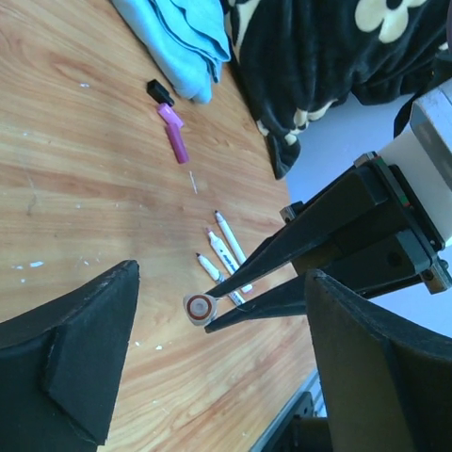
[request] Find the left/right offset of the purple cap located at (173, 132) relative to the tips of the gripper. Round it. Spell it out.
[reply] left six centimetres
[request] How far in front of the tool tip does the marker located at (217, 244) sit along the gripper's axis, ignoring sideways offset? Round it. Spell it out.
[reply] seventeen centimetres
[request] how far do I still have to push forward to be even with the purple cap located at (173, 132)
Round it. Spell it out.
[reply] twenty-four centimetres
